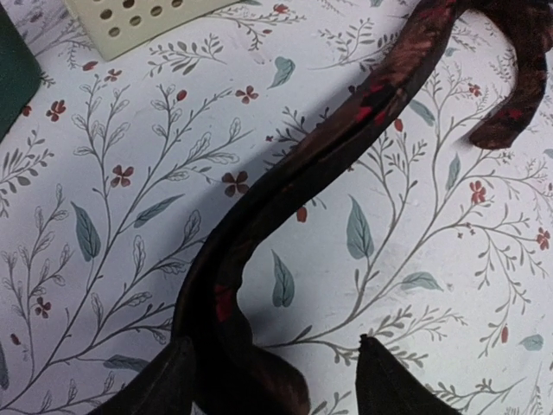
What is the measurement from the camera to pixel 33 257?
12.6 cm

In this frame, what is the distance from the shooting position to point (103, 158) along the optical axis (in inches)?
5.70

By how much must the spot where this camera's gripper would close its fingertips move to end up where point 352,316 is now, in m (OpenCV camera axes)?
(0.037, 0.002, 0.037)

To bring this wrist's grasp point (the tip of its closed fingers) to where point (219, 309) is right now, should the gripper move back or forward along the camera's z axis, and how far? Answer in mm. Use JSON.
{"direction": "forward", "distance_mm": 28}

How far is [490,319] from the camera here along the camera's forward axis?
0.132 meters

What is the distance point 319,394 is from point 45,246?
0.535 feet

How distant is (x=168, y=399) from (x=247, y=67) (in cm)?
17.3

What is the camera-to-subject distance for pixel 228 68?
166 mm

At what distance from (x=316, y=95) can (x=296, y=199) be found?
68mm

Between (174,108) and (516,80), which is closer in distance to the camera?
(174,108)

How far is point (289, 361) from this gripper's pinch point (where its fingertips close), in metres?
0.037

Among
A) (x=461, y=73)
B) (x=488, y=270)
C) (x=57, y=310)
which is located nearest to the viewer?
(x=57, y=310)

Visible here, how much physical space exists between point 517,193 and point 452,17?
0.148 metres

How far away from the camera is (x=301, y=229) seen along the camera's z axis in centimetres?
14.1

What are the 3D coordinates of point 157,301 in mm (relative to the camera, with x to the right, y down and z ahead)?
(-55, 46, 127)

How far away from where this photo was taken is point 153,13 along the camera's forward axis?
5.86 inches

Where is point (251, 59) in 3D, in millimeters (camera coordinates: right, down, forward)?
(-14, -90, 169)

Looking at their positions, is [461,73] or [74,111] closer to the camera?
[74,111]

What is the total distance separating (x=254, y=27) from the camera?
178mm

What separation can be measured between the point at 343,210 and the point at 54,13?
0.302 m

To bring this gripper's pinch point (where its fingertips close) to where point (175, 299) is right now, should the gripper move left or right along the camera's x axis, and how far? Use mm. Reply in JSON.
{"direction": "left", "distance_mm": 46}

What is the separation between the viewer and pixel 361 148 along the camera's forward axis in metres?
0.146

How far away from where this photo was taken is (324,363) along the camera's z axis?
0.405 feet

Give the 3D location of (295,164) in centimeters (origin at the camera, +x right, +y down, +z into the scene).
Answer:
(1.0, -1.8, 13.3)

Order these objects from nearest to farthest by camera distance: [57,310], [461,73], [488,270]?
[57,310] → [488,270] → [461,73]

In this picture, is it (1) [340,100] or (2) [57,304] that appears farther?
(1) [340,100]
